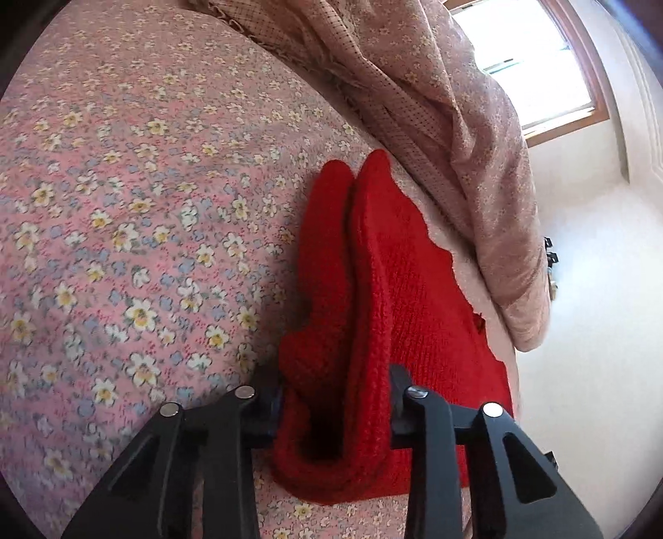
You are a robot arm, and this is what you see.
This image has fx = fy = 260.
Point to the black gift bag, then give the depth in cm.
Black gift bag not found
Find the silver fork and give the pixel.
Not visible
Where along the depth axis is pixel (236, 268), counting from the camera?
10.6 cm
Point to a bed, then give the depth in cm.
(124, 207), 7.2 cm
